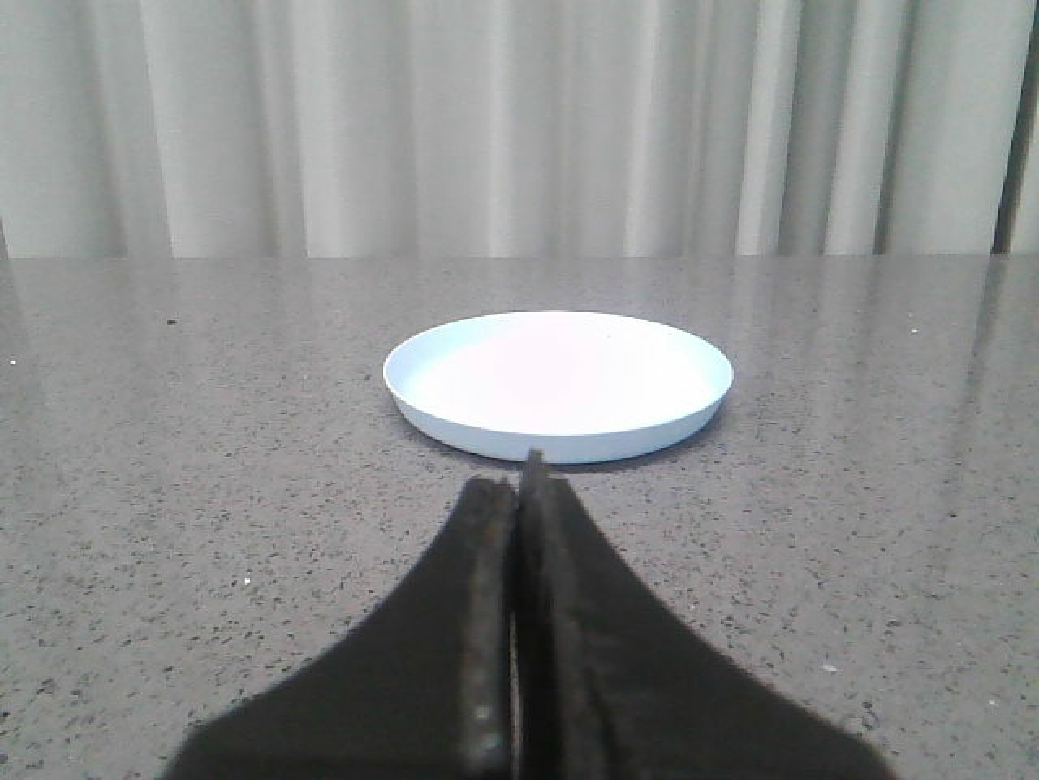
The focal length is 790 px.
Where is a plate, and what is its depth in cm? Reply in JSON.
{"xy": [575, 385], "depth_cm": 45.0}
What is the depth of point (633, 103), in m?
0.73
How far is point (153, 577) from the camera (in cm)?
28.2
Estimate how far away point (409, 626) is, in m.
0.08
